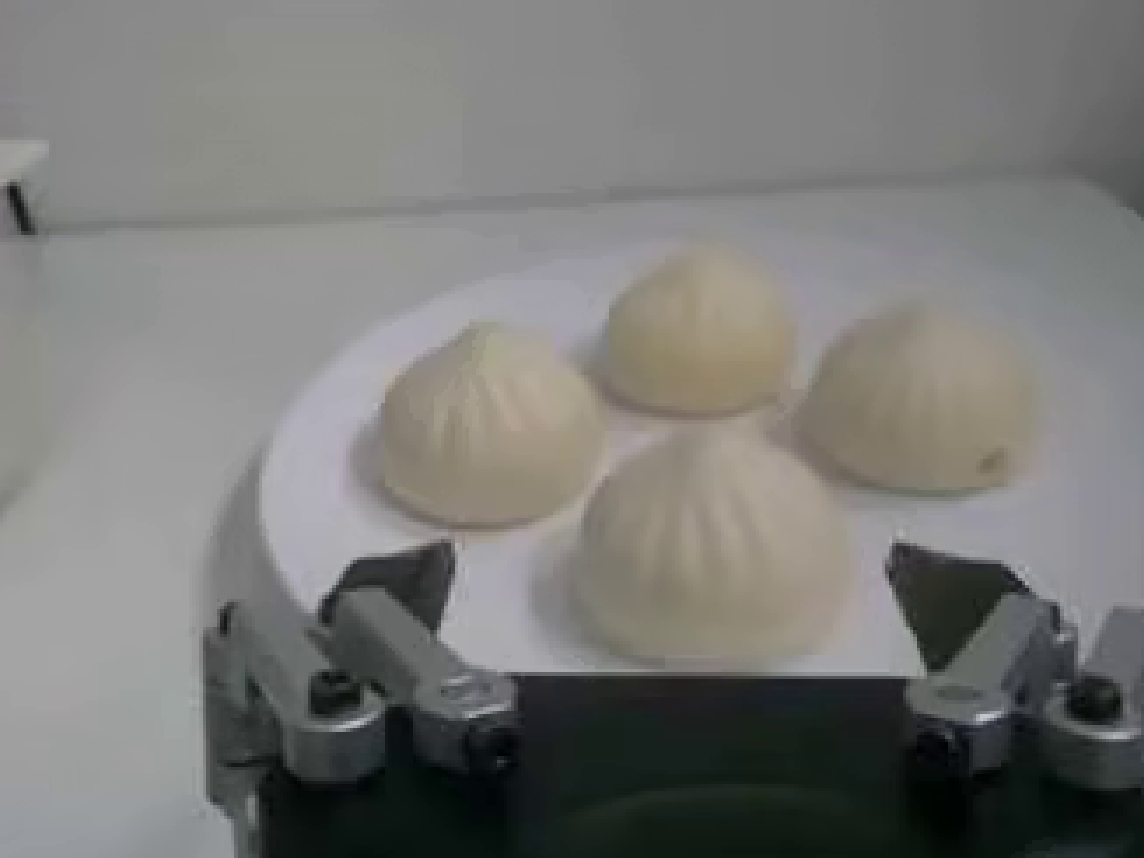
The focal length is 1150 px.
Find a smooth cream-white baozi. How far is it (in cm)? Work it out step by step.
Pixel: (488, 421)
Edge pixels: (379, 423), (599, 423)
Size in pixels = 599 - 379 = 220 px
True size ≈ 7.5 cm
Distance = focal length * true size / size in pixels = 1150 * 7.5 / 220 = 39.2 cm
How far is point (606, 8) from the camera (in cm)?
63.3
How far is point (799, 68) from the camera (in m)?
0.651
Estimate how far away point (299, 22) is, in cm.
63.3
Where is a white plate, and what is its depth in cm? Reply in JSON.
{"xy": [1110, 527], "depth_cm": 35.6}
